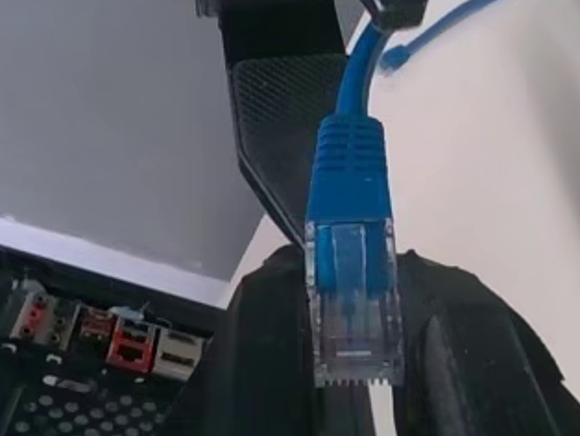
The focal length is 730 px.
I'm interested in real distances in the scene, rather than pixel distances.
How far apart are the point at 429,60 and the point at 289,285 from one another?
12.88 inches

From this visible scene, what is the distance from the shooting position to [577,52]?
0.253 metres

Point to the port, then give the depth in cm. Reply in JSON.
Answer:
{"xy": [178, 353], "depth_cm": 35.9}

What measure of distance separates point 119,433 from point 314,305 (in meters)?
0.262

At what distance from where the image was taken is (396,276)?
8.6 cm

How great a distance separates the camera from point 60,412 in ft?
1.044

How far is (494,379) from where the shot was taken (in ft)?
0.223

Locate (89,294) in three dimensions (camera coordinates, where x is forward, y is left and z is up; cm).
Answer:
(36.8, 10.1, -3.9)

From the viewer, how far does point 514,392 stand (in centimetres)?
6.7

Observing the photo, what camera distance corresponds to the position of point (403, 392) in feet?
0.275

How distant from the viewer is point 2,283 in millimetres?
357

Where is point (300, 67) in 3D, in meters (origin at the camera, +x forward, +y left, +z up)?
(0.152, -0.002, 0.031)

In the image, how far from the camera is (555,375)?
0.071 meters

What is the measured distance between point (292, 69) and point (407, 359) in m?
0.084
